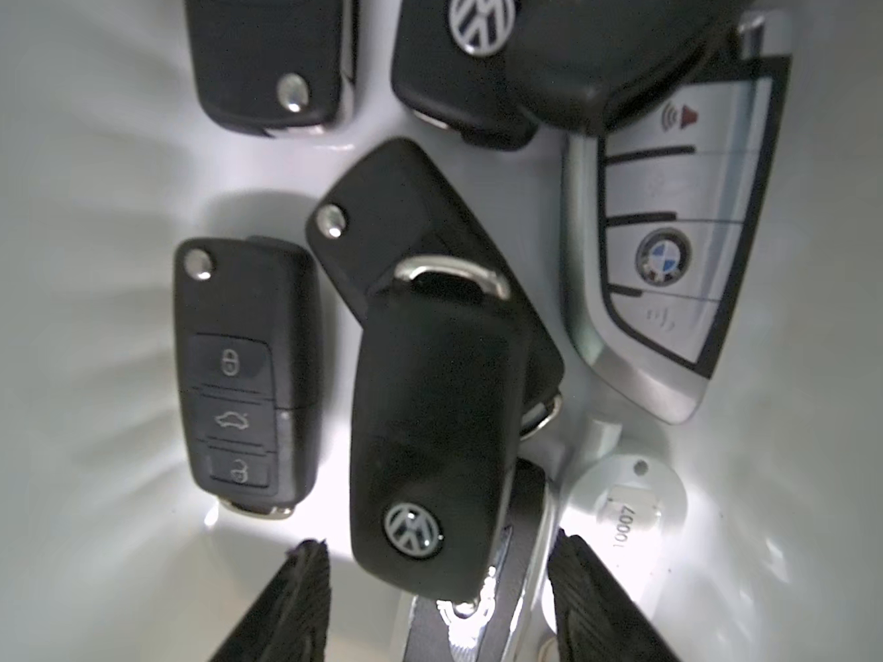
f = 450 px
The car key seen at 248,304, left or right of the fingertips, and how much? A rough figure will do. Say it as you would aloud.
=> forty-eight millimetres to the left
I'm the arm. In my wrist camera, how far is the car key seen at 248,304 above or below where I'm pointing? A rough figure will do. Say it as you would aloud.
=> forty-nine millimetres up
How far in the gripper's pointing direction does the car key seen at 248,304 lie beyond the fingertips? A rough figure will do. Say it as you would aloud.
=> forty-three millimetres
